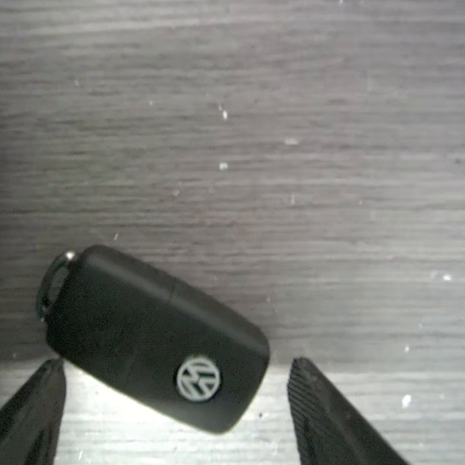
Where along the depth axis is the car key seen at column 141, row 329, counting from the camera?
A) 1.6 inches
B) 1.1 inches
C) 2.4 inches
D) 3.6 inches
D
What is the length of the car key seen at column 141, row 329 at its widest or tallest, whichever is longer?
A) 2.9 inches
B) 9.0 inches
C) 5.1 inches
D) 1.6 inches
A
